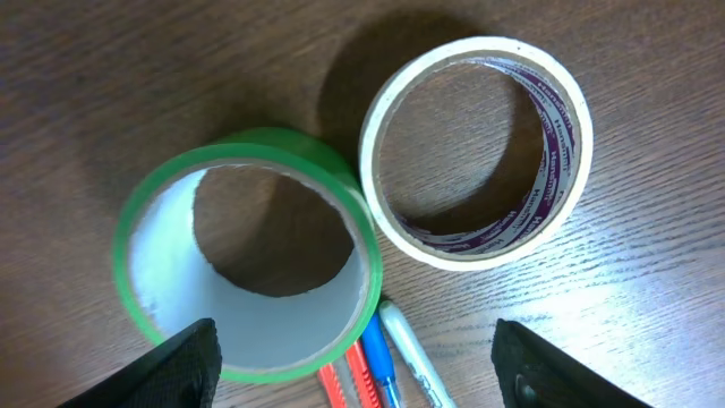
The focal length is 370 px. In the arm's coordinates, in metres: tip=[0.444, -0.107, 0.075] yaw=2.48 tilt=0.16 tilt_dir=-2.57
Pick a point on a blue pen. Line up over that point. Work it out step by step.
Blue pen: at (374, 340)
Spot straight below the gripper: (354, 275)
Offset right in the image ≈ 0.012 m
Offset up in the image ≈ -0.056 m
Image right, in the arm's axes = (cos(yaw), sin(yaw)) = (cos(2.48), sin(2.48)) = (-0.789, 0.614)
Image up, in the arm's axes = (-sin(yaw), cos(yaw)) = (-0.614, -0.789)
Move = offset right × image right + offset up × image up = 0.012 × (-0.789, 0.614) + (-0.056) × (-0.614, -0.789) = (0.025, 0.052) m
Target = tip + move = (0.444, -0.107) + (0.025, 0.052) = (0.469, -0.055) m
Distance to move = √(0.025² + 0.052²) = 0.058 m
Already lined up (within 0.02 m)? 0.058 ≥ 0.02, so no
